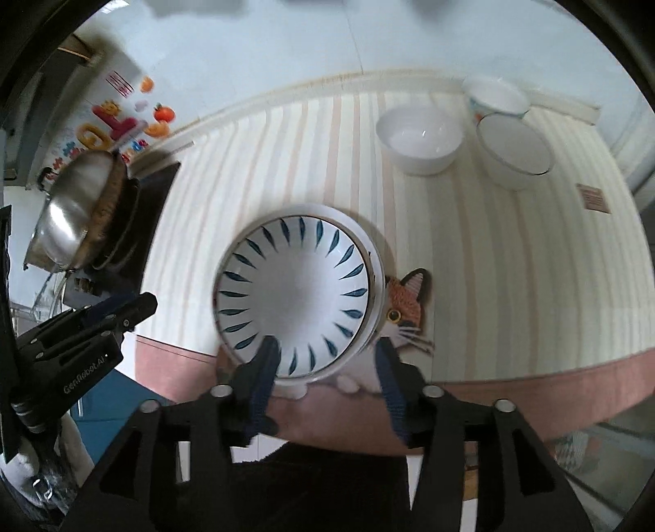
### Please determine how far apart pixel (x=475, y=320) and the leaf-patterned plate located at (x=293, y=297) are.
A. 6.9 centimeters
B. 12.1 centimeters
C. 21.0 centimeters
C.

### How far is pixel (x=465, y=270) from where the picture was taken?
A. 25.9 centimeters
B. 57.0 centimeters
A.

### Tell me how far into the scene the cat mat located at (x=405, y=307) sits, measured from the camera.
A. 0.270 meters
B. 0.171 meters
A.

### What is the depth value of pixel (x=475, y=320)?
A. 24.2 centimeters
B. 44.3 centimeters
A.

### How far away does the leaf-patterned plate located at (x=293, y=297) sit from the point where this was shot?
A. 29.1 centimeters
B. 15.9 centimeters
A.

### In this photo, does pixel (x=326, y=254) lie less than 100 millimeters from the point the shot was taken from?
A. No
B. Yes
A.

